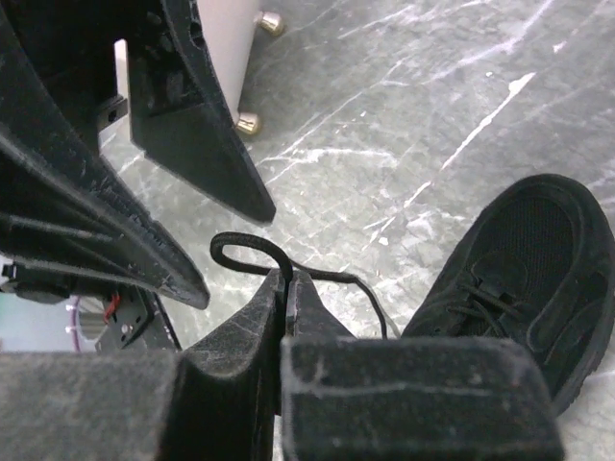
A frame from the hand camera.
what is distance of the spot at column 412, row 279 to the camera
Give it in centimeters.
34.0

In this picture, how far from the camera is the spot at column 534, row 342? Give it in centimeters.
22.7

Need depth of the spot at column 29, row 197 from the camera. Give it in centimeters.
13.4

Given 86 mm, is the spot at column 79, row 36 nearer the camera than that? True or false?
false

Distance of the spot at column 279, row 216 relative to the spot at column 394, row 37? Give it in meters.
0.209

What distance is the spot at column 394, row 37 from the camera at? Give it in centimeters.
40.1

